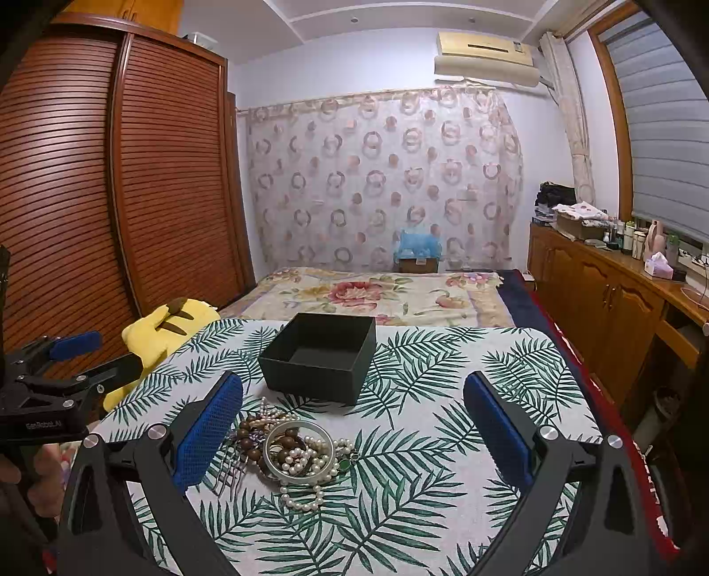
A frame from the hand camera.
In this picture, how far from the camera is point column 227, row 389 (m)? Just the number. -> 0.096
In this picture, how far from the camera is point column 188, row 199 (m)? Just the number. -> 1.015
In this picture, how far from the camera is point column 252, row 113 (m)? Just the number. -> 1.926
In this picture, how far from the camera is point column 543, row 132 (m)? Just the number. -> 1.536
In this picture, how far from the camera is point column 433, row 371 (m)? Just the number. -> 0.361
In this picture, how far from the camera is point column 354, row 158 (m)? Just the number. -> 1.996
